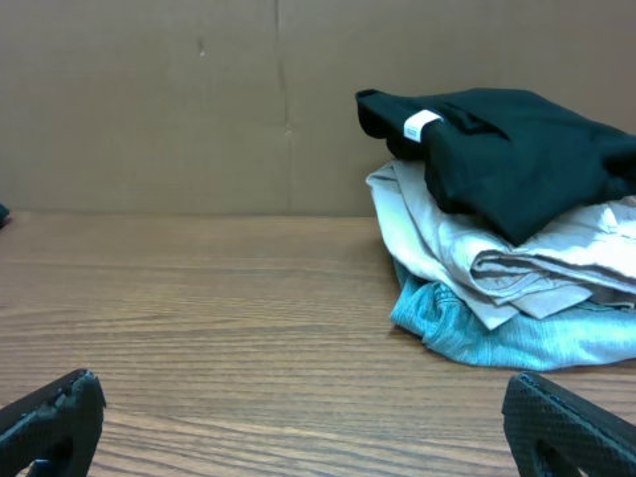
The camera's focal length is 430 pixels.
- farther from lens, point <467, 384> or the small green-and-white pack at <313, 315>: not in the image
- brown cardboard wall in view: yes
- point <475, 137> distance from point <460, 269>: 0.12 meters
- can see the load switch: no
